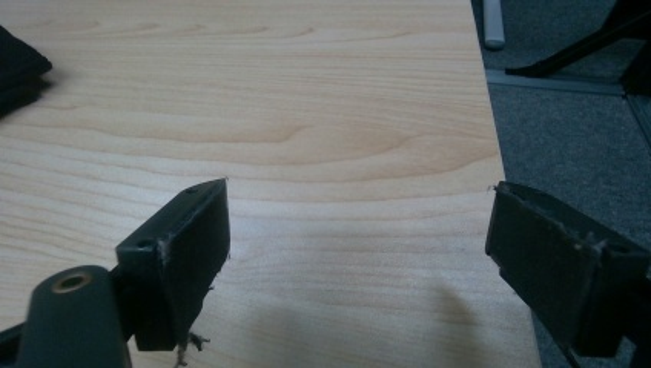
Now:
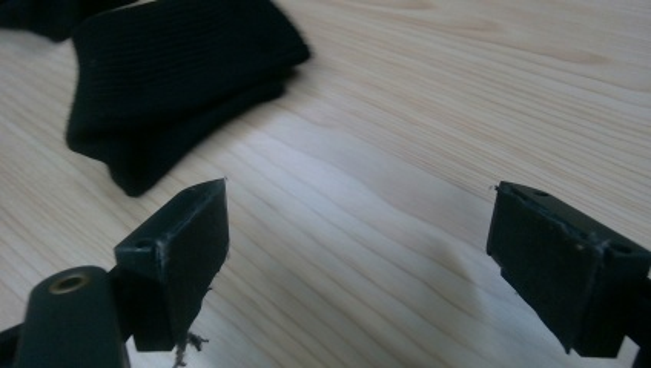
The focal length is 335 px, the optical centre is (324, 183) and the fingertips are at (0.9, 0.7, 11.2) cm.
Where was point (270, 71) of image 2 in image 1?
[14, 79]
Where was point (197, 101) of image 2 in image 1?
out of view
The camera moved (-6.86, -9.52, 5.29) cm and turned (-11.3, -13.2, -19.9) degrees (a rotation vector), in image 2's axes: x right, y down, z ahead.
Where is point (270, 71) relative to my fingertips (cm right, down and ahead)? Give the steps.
In image 1: (14, 79)
Lens distortion: small
Corrected for the turn = (14, 79) rotated by (11.3, 13.2, 19.9) degrees = (168, -60)
Parallax in y = -60 - 71 = -131 px
Pixels from centre = -60 - 183 = -243 px
Depth = (focal length · move down - pixels from centre · move ahead) / parallax = (335 · (-9.52) - (-243) · 5.29) / (-131) = (-3189.2 - (-1285.47)) / (-131) = -1903.73 / (-131) = 14.5 cm
Right of the camera = (x - centre x) · depth / focal length = (270 - 324) · 14.5 / 335 = -2.3 cm
Down from the camera = (y - centre y) · depth / focal length = (71 - 183) · 14.5 / 335 = -4.8 cm
From the fingertips = (right, down, depth) - fingertips = (-2.3, -4.8, 14.5) - (0.9, 0.7, 11.2) = (-3.2, -5.5, 3.3) cm
Is that point where the fingertips would close? no
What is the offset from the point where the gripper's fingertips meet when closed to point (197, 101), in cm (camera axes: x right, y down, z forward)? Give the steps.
In image 1: out of view, so can't triangulate
Estimated depth ≈ 14.1 cm
Right of the camera = (x - centre x) · depth / focal length = (197 - 324) · 14.1 / 335 = -5.3 cm
Down from the camera = (y - centre y) · depth / focal length = (101 - 183) · 14.1 / 335 = -3.5 cm
From the fingertips = (right, down, depth) - fingertips = (-5.3, -3.5, 14.1) - (0.9, 0.7, 11.2) = (-6.2, -4.2, 2.9) cm
Is that point where the fingertips would close? no
